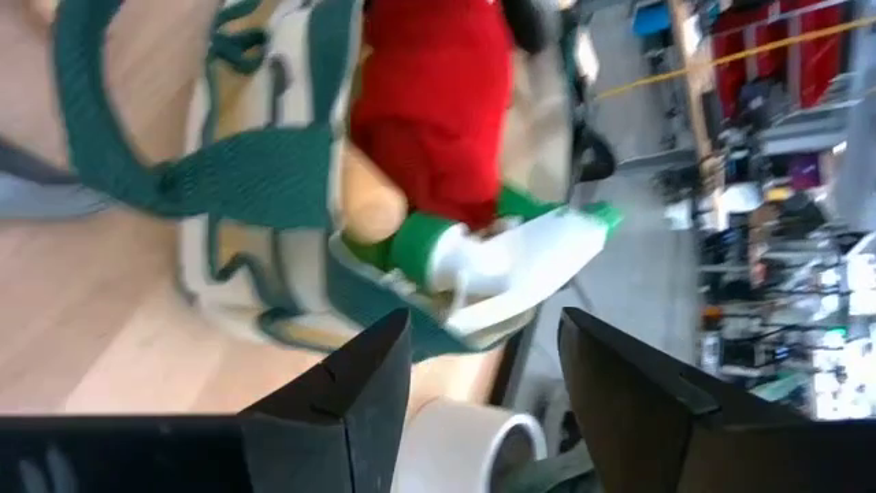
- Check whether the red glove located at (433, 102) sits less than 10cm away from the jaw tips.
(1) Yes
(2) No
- 1
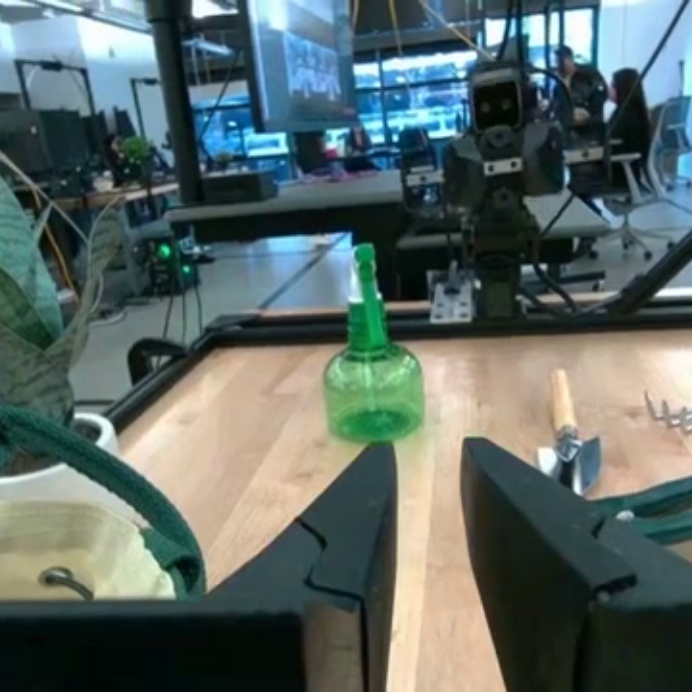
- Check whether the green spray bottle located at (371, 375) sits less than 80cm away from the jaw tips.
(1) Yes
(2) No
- 1
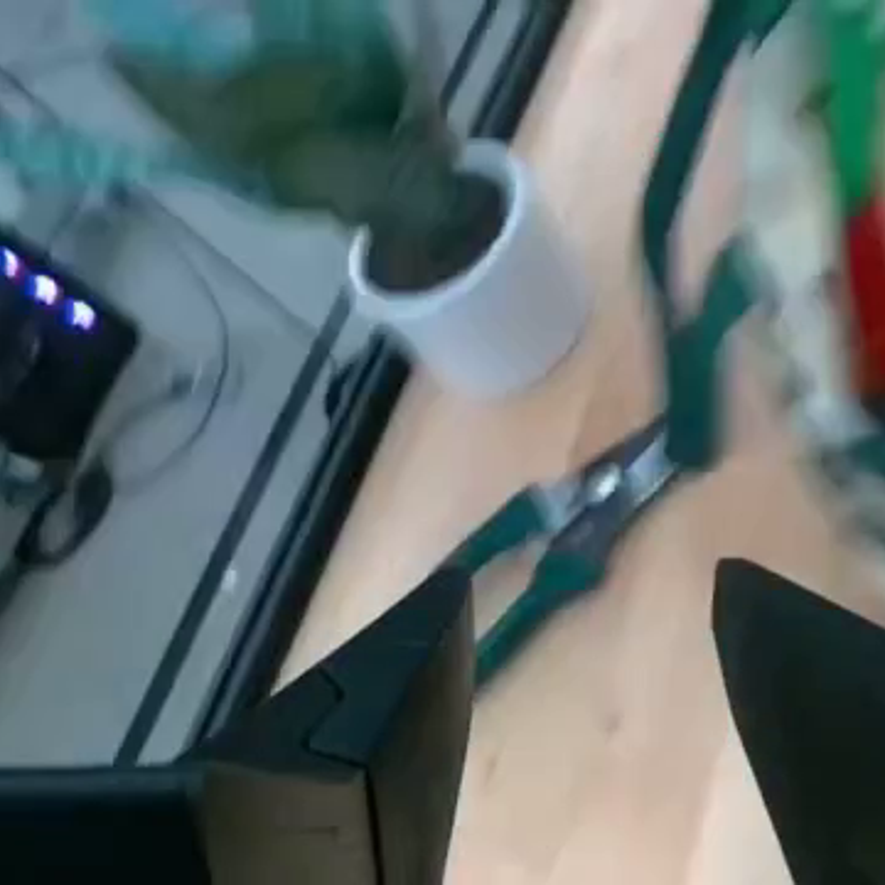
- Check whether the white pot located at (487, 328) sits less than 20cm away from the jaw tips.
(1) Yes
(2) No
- 2
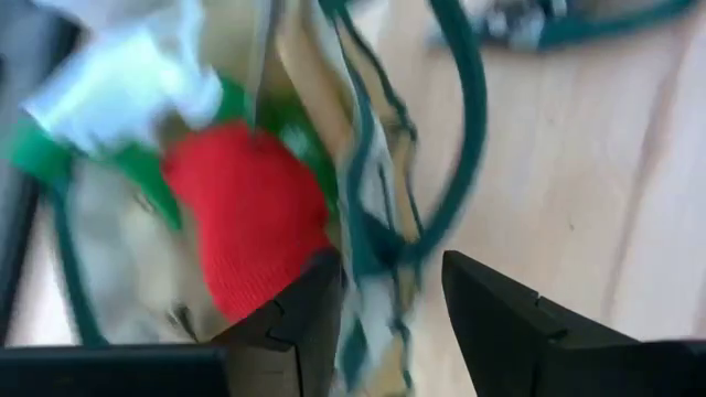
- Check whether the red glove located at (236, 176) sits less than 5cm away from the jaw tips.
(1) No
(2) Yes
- 1
